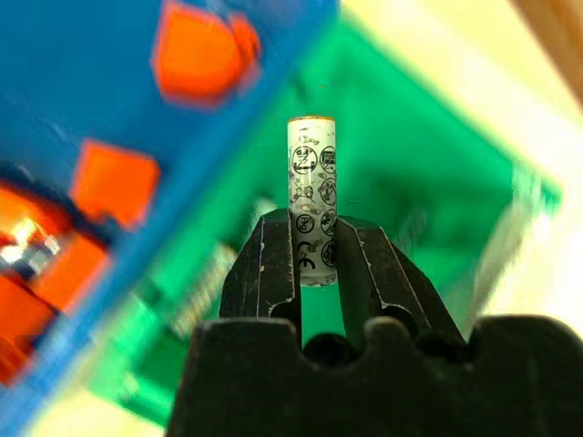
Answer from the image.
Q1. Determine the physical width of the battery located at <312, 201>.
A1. 1.3 centimeters

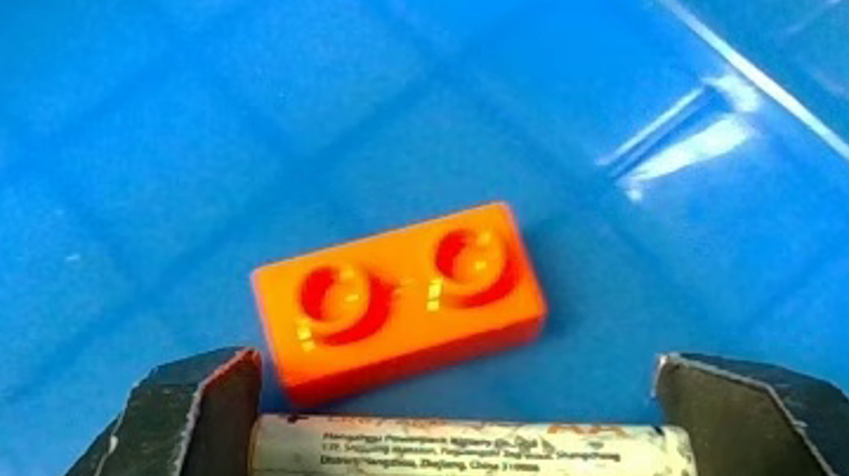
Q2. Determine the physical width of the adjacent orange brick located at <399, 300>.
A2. 1.7 centimeters

